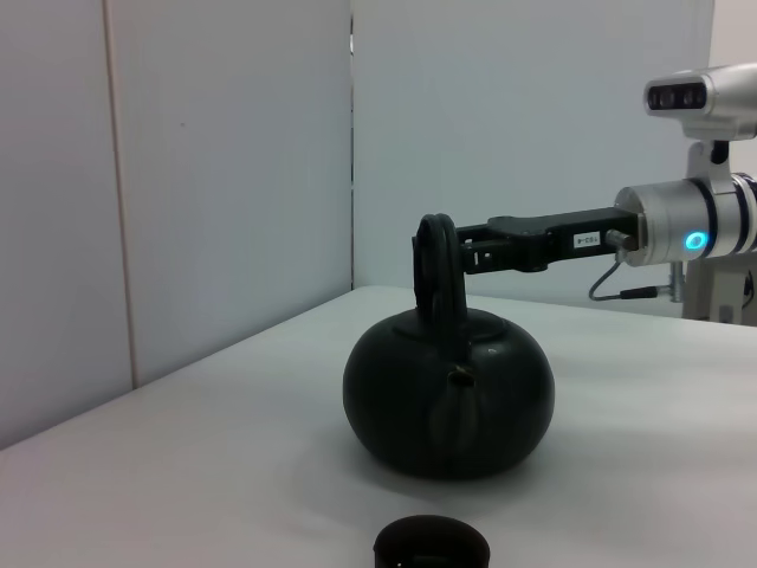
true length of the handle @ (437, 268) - 0.077 m.
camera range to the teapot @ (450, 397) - 0.402 m.
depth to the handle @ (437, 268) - 0.417 m.
